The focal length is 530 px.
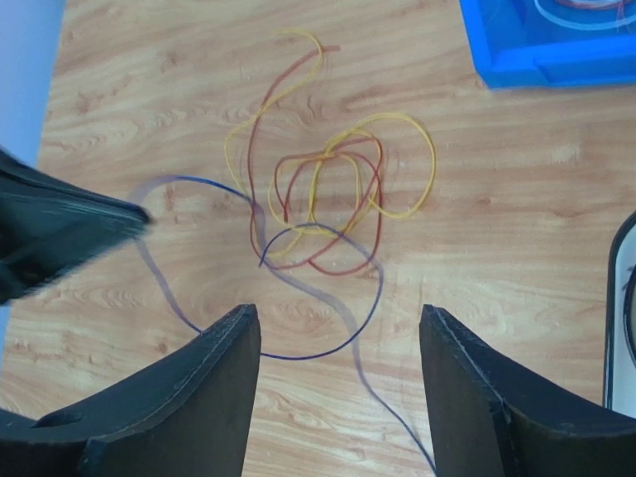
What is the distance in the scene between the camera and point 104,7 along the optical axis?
31.08 inches

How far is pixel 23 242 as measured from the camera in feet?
1.005

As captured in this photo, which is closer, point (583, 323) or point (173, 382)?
point (173, 382)

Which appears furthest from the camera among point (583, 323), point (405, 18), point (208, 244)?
point (208, 244)

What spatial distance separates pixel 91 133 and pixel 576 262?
2.116 feet

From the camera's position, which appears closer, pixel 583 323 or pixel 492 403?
pixel 492 403

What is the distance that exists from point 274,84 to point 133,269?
272 millimetres

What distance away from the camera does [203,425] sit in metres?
0.091

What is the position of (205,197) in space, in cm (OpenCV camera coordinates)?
(-12.1, -4.5, 58.8)

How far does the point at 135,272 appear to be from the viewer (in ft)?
2.082

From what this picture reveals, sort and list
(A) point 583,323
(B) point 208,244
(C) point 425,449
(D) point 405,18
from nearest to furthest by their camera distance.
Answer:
(A) point 583,323
(C) point 425,449
(D) point 405,18
(B) point 208,244

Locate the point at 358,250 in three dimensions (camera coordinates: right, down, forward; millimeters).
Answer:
(36, 11, 461)

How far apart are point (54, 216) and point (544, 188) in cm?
32.1

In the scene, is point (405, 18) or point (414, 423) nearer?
point (414, 423)

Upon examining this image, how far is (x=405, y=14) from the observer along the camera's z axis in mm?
479

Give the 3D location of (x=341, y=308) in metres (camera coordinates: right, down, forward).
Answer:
(0.021, 0.061, 0.460)

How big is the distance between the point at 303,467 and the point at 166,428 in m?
0.414

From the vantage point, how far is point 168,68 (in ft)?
2.207

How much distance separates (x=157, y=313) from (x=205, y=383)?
0.533 m

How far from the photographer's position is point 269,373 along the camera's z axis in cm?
49.2

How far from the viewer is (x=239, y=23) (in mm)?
610

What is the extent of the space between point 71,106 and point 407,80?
54.6 cm

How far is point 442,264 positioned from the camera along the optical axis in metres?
0.414
